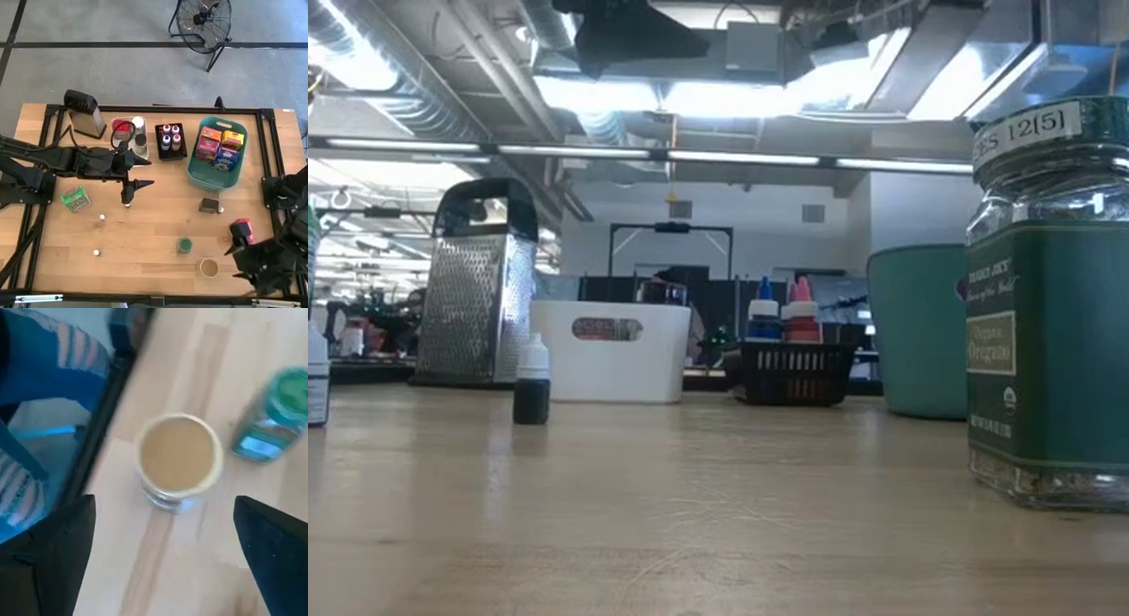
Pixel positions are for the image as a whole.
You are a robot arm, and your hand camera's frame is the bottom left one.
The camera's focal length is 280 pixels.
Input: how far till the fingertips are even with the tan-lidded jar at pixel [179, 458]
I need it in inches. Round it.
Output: The tan-lidded jar at pixel [179, 458]: 3in.
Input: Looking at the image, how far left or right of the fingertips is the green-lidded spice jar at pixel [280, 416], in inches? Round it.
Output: Close to 3in right.
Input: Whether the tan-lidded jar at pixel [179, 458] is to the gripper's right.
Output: yes
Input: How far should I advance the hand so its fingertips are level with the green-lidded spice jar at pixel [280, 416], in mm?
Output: The green-lidded spice jar at pixel [280, 416]: 100mm.
